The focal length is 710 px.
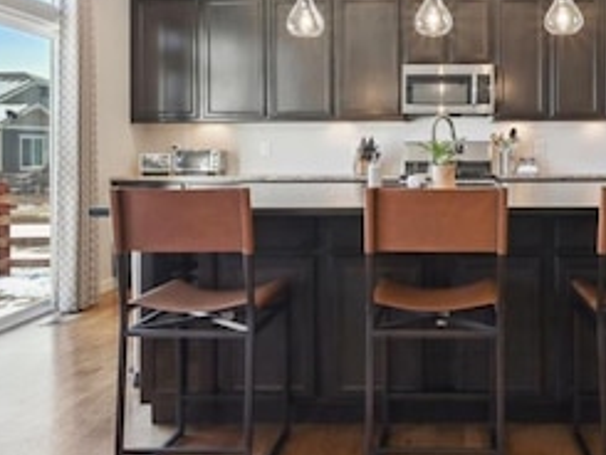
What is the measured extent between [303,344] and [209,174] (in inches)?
131

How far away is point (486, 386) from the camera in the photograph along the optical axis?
2.75 metres

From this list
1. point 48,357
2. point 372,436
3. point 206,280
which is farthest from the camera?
point 48,357

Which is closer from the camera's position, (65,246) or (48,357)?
(48,357)

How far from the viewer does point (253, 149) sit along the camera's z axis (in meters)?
6.19

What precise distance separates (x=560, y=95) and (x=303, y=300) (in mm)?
3494

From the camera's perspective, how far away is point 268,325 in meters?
2.74

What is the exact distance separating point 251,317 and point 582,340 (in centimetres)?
127

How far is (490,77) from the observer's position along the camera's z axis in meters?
5.36

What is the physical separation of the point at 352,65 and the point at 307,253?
10.5 feet

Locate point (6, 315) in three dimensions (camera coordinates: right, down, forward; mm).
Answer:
(-1725, 485, 4798)

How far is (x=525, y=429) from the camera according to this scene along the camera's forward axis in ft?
8.99

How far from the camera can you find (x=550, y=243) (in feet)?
8.66

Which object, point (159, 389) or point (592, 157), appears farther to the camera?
point (592, 157)

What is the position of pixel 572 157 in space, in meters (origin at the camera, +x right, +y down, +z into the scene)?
(2.27, -0.58, 5.63)

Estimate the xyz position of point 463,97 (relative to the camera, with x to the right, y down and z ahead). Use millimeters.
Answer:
(1290, -1036, 5424)

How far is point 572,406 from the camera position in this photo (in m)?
2.69

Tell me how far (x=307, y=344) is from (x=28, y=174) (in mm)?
2832

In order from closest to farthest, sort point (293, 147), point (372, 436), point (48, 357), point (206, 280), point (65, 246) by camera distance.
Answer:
1. point (372, 436)
2. point (206, 280)
3. point (48, 357)
4. point (65, 246)
5. point (293, 147)

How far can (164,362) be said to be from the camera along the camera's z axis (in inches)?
121

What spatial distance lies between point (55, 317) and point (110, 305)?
375 mm

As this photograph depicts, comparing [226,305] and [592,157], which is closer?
[226,305]

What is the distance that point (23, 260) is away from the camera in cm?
501
